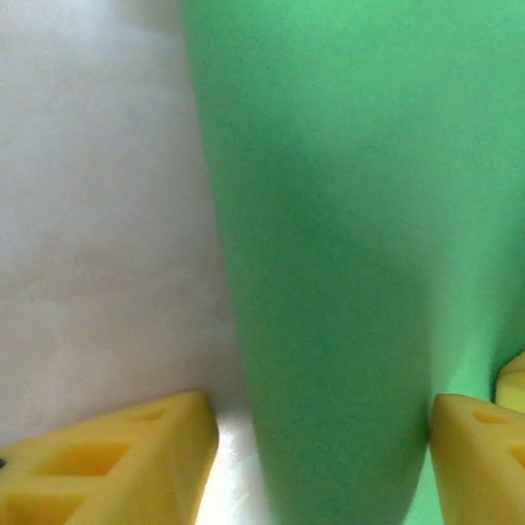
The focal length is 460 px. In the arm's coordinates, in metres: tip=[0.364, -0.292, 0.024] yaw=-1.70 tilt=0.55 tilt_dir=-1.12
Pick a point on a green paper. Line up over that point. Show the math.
Green paper: pixel (364, 87)
Where the gripper would land: (311, 409)
Gap right in the image ≈ 0.012 m
Gap up in the image ≈ 0.065 m
Image right, in the arm's axes = (cos(yaw), sin(yaw)) = (cos(-1.70), sin(-1.70)) = (-0.129, -0.992)
Image up, in the arm's axes = (-sin(yaw), cos(yaw)) = (0.992, -0.129)
Move = gap right × image right + gap up × image up = 0.012 × (-0.129, -0.992) + 0.065 × (0.992, -0.129) = (0.063, -0.020) m
New position = tip + move = (0.364, -0.292) + (0.063, -0.020) = (0.427, -0.312) m
Length of the move = √(0.063² + (-0.020)²) = 0.066 m
Already lined up (within 0.02 m)? 0.066 ≥ 0.02, so no
